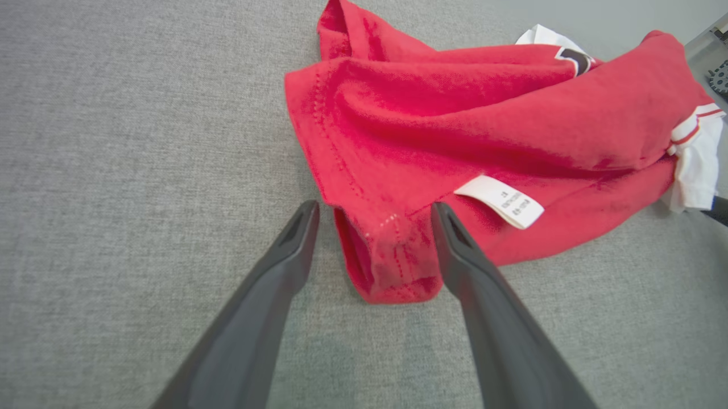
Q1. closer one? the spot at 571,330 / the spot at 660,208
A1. The spot at 571,330

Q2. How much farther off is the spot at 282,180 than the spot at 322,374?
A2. 1.0 inches

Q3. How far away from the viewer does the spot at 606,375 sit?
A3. 5.6 inches

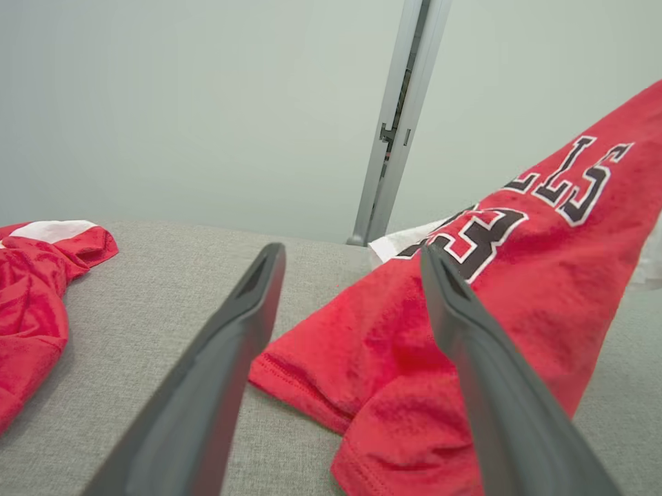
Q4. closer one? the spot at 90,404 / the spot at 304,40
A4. The spot at 90,404

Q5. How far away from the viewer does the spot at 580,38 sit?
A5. 24.3 inches

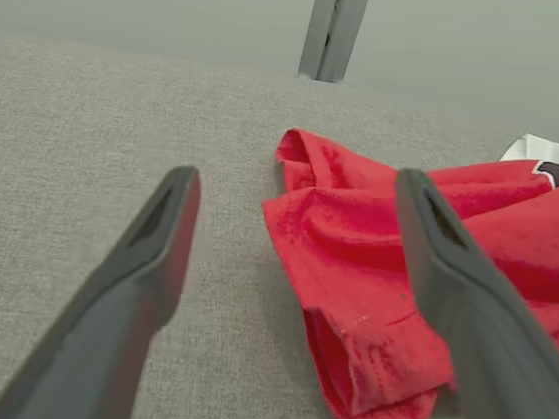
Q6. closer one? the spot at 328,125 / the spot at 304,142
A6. The spot at 304,142

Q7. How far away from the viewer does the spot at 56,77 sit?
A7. 13.7 inches

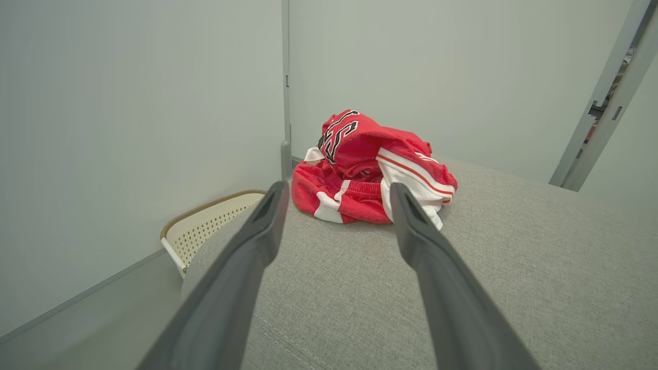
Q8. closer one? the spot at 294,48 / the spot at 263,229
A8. The spot at 263,229

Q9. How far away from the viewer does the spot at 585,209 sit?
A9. 14.6 inches

